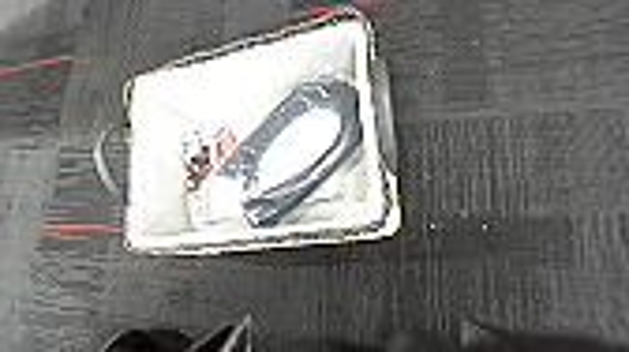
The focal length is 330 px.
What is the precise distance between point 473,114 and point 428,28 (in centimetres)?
17.5

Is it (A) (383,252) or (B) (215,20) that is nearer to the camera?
(A) (383,252)

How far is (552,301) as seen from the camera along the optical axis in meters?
0.435

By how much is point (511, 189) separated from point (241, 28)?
59.3 centimetres

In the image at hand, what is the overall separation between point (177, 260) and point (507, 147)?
0.608 metres

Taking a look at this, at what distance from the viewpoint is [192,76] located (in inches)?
20.07

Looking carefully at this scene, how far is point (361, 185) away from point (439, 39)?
0.285m

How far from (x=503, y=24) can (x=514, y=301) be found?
426 millimetres

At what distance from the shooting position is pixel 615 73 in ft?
1.514

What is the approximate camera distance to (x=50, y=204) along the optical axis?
2.555 ft

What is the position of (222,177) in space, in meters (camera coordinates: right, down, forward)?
(-0.137, -0.002, 0.542)

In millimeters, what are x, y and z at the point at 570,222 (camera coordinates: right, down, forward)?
(364, 60, 445)

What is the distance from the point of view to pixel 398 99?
0.556m

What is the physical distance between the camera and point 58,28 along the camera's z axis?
0.900 m

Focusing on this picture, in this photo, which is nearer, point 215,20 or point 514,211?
point 514,211

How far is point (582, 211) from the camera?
443 mm

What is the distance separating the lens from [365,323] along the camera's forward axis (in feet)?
1.657

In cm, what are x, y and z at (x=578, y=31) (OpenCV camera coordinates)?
(41.0, -22.1, 48.7)

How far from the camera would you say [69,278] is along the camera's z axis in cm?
71.6

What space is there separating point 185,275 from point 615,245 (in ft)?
2.210

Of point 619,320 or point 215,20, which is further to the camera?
point 215,20
